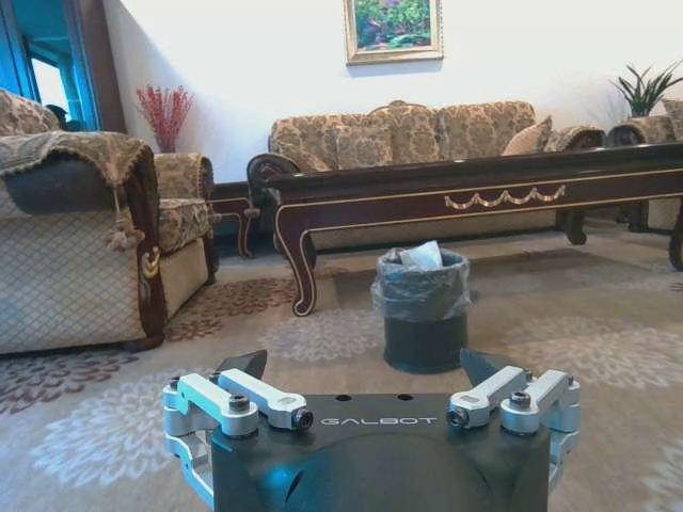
Which lies at the greater depth: point (195, 110) or the bin at (422, 304)?
A. point (195, 110)
B. the bin at (422, 304)
A. point (195, 110)
Which lies at the greater depth: point (155, 323) or point (190, 22)?
A. point (155, 323)
B. point (190, 22)
B. point (190, 22)
Which lies at the greater depth: point (105, 366) or point (562, 285)?
A. point (562, 285)
B. point (105, 366)
A. point (562, 285)
